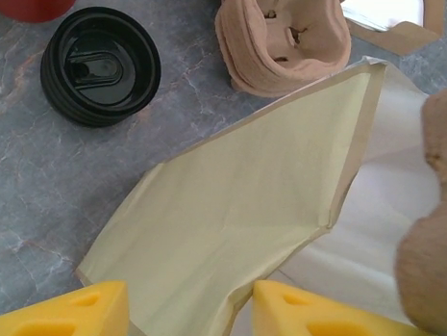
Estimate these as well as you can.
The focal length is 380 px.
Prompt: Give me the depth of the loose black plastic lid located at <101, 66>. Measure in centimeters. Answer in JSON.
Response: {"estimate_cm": 31.1}

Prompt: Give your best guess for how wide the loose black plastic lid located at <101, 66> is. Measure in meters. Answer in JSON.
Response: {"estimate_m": 0.088}

